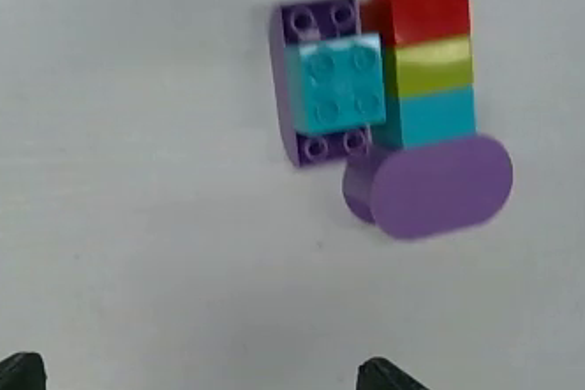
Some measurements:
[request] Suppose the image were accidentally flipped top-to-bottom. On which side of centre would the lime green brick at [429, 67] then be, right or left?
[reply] right
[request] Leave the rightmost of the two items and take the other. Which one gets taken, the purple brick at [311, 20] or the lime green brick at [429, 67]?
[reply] the purple brick
